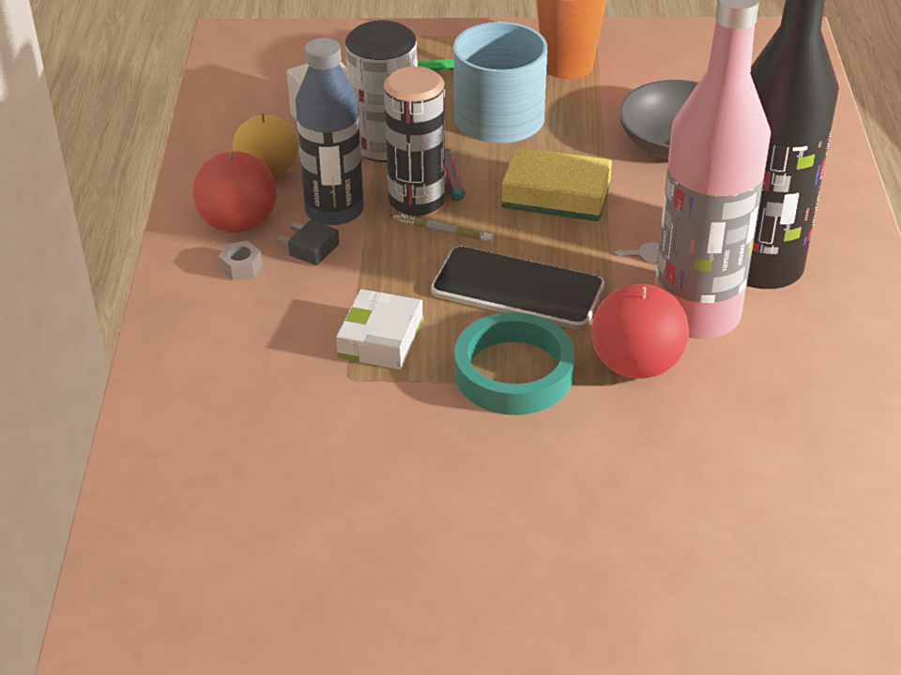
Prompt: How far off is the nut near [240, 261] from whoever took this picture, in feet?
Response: 4.4 feet

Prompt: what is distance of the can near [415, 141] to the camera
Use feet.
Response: 4.5 feet

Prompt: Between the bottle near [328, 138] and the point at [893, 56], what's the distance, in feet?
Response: 6.3 feet

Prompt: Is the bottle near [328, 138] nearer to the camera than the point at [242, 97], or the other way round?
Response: The bottle near [328, 138]

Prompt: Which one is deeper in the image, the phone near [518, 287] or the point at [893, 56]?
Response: The point at [893, 56]

